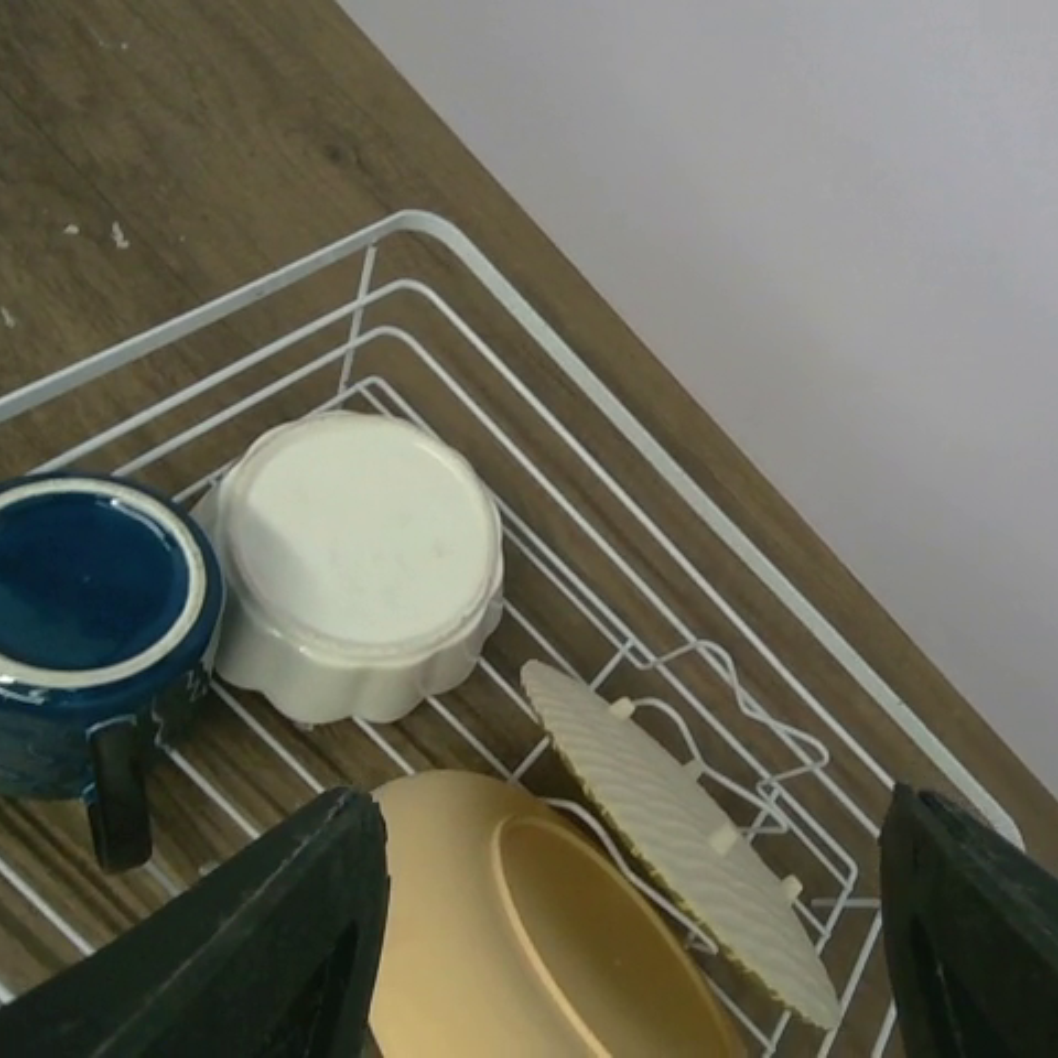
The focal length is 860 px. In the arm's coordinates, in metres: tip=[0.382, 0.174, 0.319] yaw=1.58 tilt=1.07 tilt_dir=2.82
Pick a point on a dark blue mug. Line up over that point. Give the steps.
Dark blue mug: at (76, 585)
Spot straight below the gripper: (233, 975)
Error right in the image ≈ -0.081 m
Error up in the image ≈ 0.097 m
Image right, in the arm's axes = (cos(yaw), sin(yaw)) = (cos(1.58), sin(1.58)) = (-0.009, 1.000)
Image up, in the arm's axes = (-sin(yaw), cos(yaw)) = (-1.000, -0.009)
Move = error right · image right + error up · image up = -0.081 · (-0.009, 1.000) + 0.097 · (-1.000, -0.009) = (-0.096, -0.082) m
Goal = tip + move = (0.382, 0.174) + (-0.096, -0.082) = (0.286, 0.092) m
Length of the move = √((-0.096)² + (-0.082)²) = 0.126 m
Lined up to begin with (within 0.02 m)? 0.126 ≥ 0.02, so no
